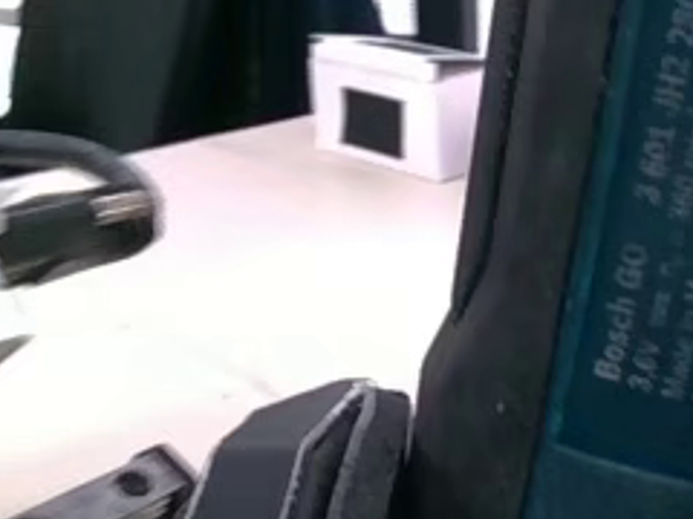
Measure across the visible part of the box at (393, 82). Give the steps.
True size ≈ 8.0 cm
Edges: (380, 162), (401, 37)
Apparent size = √((401 - 380)² + (162 - 37)²) = 127 px
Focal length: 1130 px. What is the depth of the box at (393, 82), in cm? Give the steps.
Distance from the camera = focal length × true size / apparent size = 1130 × 8.0 / 127 = 71.2 cm
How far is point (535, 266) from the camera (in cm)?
6.7
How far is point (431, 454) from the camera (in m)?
0.077
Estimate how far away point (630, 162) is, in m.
0.063
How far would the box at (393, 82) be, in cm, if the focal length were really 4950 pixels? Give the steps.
Distance from the camera = focal length × true size / apparent size = 4950 × 8.0 / 127 = 311.8 cm
